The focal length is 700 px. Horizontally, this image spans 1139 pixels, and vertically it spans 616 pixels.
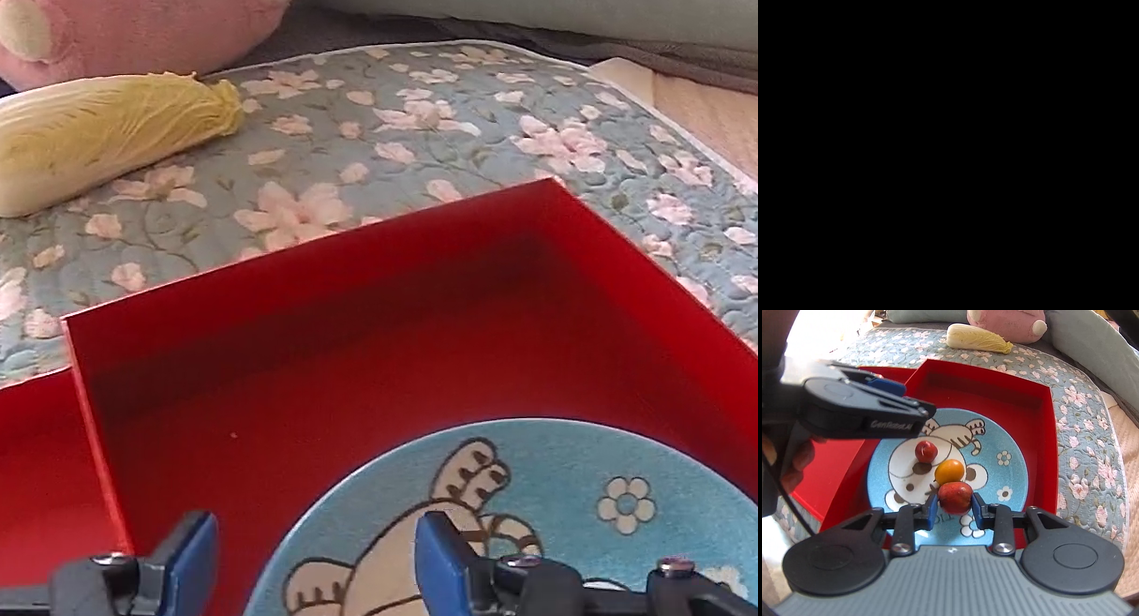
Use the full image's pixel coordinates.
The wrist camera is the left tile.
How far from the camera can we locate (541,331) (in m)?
0.34

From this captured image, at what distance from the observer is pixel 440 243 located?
1.055 feet

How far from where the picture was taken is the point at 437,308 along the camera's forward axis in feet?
1.11

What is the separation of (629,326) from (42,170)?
0.37 metres

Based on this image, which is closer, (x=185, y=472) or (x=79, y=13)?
(x=185, y=472)

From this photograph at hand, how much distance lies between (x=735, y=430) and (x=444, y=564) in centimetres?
19.9

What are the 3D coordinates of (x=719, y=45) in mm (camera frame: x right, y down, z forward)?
(361, -280, 641)

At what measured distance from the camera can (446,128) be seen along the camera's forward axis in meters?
0.51

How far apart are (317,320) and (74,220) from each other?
0.22 metres

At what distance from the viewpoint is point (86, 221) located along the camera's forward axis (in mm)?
424

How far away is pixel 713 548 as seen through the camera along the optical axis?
23.3 cm

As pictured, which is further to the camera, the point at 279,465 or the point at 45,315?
the point at 45,315

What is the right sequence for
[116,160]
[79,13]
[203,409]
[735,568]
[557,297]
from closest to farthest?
[735,568] → [203,409] → [557,297] → [116,160] → [79,13]

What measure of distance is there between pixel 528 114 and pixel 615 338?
0.25 meters

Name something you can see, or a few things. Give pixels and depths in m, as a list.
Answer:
- napa cabbage (102, 142): 0.438 m
- plate (674, 516): 0.243 m

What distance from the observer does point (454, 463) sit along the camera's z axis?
252 mm

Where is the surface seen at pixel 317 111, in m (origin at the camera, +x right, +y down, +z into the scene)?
(-0.046, -0.154, 0.533)

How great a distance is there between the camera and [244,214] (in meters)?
0.43
